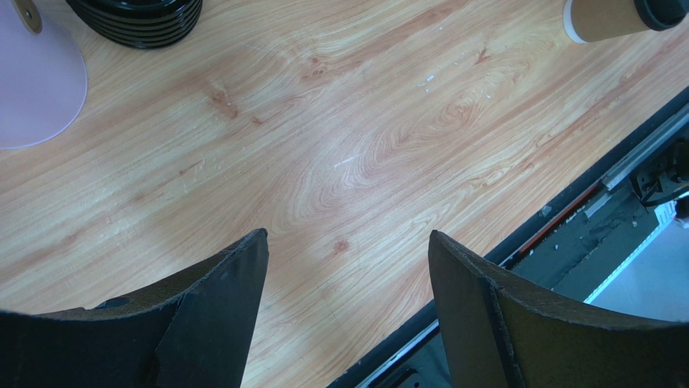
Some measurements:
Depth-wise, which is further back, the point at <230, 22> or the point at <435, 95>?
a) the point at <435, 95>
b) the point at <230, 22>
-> a
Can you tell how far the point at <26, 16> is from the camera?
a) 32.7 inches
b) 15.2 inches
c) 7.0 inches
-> c
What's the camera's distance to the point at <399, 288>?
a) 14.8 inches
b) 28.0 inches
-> a
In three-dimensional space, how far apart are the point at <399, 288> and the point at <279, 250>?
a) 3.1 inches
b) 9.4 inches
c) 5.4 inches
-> c
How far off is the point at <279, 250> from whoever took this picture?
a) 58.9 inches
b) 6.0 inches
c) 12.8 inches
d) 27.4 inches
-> c
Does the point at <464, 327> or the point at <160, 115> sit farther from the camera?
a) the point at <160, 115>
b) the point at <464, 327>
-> a
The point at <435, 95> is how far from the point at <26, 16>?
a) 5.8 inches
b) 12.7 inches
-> b
